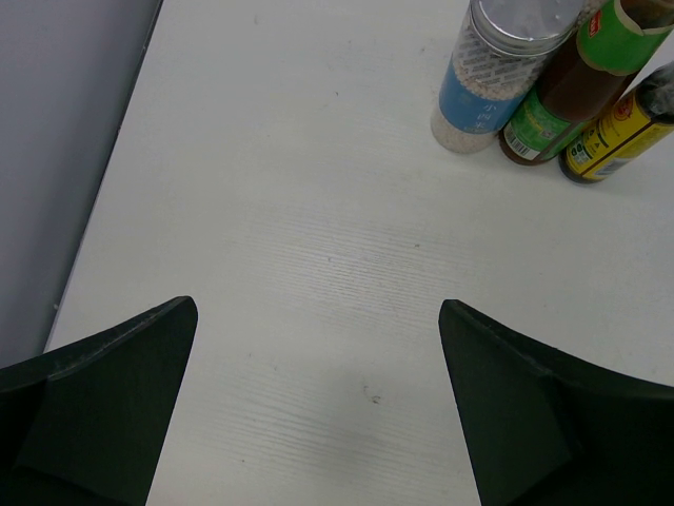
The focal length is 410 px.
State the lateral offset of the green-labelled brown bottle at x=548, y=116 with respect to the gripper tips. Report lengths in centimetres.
15 right

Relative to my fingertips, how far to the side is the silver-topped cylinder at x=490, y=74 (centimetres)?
10 right

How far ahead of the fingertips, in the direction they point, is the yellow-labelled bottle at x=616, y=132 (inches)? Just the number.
6

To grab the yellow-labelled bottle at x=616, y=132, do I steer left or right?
right

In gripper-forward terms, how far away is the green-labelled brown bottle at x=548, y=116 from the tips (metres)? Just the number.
0.17

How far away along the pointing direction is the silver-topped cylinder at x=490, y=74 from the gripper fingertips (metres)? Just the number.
0.16

